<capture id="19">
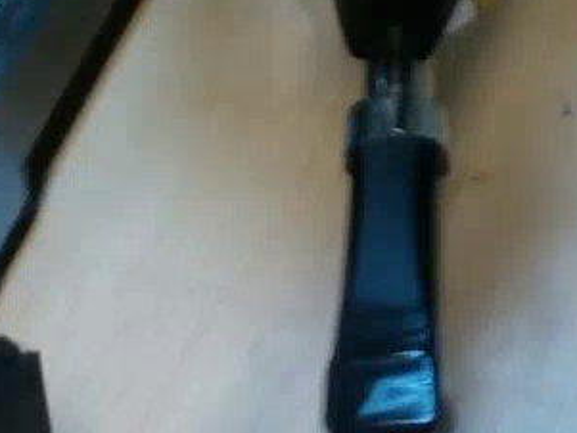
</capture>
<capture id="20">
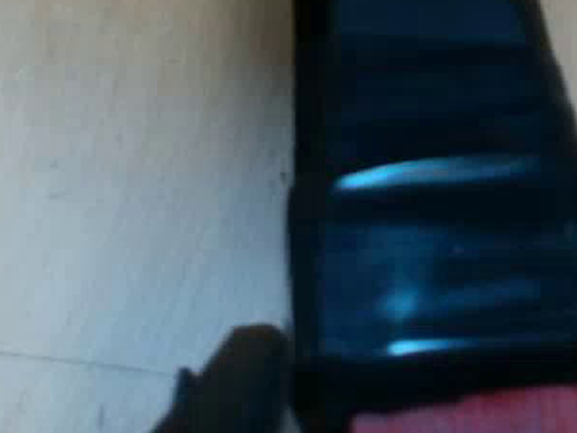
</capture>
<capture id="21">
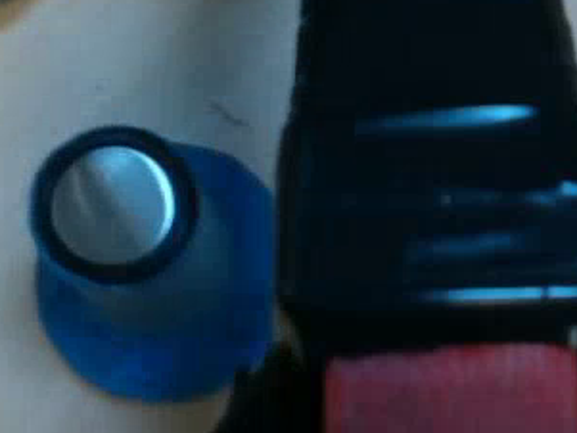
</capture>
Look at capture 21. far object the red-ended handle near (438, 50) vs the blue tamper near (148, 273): the blue tamper
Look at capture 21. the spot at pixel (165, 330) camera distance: 8.6 inches
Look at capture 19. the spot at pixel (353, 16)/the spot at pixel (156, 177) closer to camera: the spot at pixel (353, 16)
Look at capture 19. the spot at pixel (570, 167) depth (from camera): 14.8 inches
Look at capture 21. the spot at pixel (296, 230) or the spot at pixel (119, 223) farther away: the spot at pixel (119, 223)
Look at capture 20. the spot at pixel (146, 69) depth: 12.2 inches
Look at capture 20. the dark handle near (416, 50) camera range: 4.1 inches
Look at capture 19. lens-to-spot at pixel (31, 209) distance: 17.0 inches
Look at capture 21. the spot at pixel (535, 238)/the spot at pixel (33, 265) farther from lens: the spot at pixel (33, 265)
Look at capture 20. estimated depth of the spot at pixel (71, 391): 11.2 inches
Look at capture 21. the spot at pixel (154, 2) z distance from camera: 10.1 inches
